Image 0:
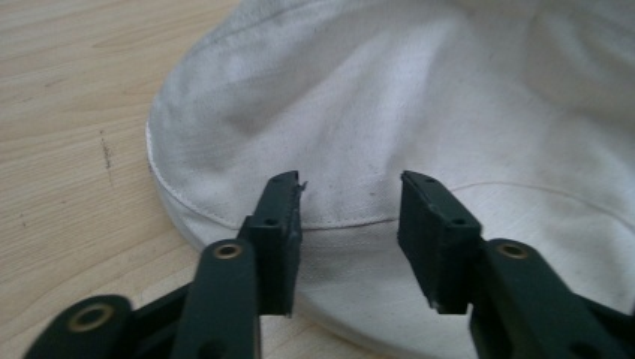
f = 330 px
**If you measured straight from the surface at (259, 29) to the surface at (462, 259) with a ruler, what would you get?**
116 mm

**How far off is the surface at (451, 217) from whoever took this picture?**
75 mm

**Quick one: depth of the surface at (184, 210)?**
148 mm

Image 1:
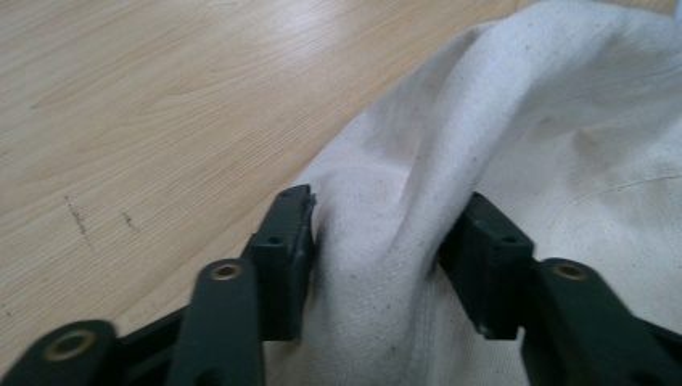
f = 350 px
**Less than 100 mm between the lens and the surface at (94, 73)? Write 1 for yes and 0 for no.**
0

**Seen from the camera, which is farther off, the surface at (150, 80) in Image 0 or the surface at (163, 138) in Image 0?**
the surface at (150, 80) in Image 0

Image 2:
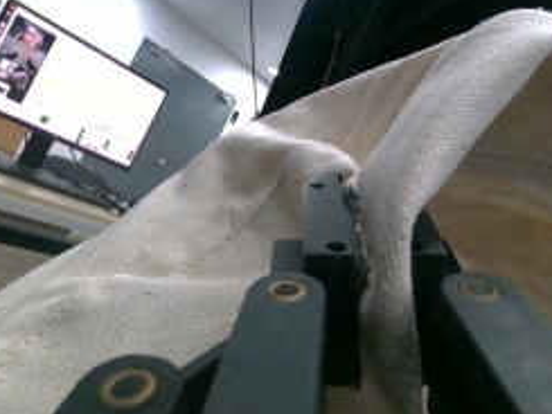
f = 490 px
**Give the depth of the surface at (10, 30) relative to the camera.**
1682 mm

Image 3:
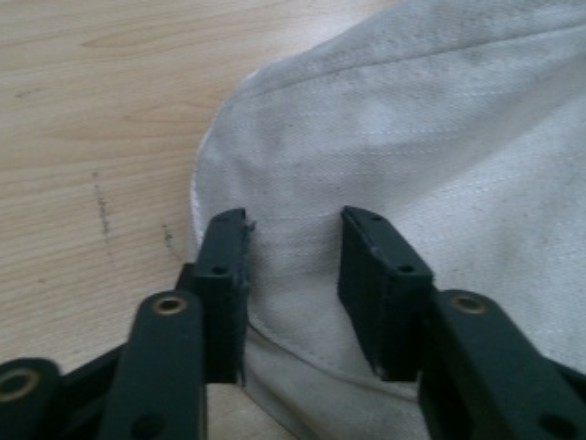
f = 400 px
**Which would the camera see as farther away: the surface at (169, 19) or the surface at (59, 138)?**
the surface at (169, 19)

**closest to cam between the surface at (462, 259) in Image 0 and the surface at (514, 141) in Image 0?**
the surface at (462, 259) in Image 0

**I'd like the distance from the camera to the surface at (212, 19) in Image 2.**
4555 mm

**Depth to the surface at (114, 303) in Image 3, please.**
130 mm

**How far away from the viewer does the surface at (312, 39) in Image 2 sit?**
1888 mm

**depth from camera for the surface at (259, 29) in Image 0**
135 mm

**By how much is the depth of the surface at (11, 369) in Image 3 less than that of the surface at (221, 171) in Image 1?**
144 mm

